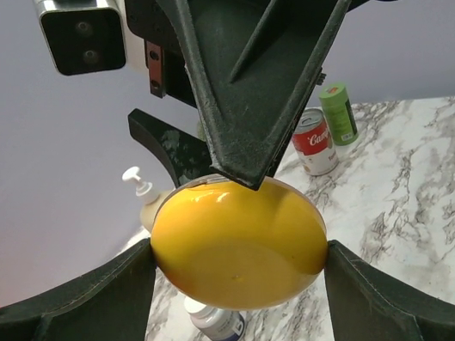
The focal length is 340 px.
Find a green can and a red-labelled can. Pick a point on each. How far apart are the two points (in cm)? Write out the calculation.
Green can: pixel (335, 99), depth ≈ 58.5 cm
Red-labelled can: pixel (311, 138), depth ≈ 56.1 cm
Offset across the image ≈ 8.6 cm
Depth offset = 58.5 - 56.1 = 2.4 cm
Total distance = √(offset across the image² + depth offset²) = √(8.6² + 2.4²) = 8.9 cm
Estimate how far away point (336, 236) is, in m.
0.501
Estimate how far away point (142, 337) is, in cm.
12.5
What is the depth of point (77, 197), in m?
0.649
